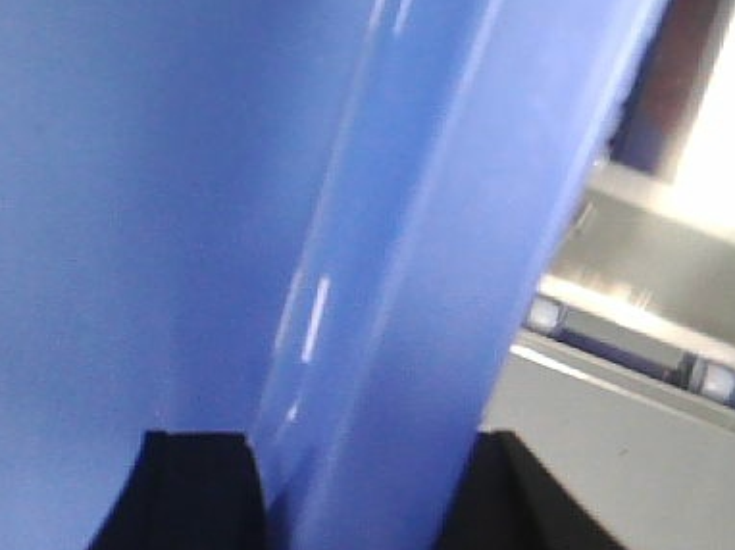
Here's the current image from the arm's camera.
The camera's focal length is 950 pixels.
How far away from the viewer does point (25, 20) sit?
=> About 5.5 inches
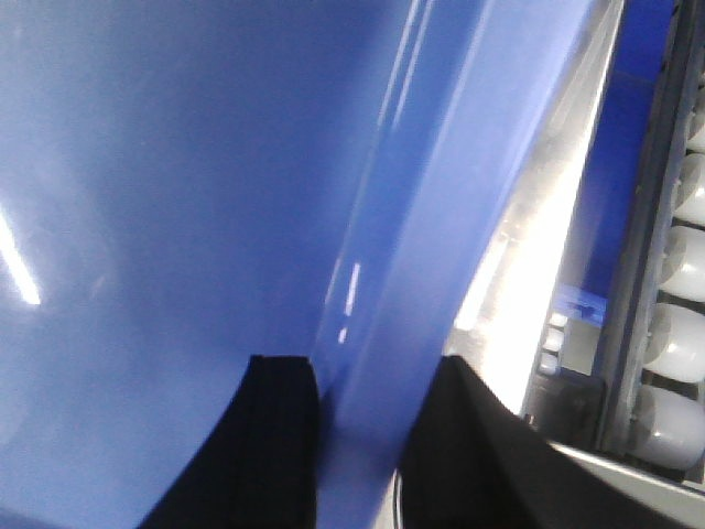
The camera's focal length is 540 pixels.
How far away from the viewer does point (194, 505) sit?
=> About 2.6 inches
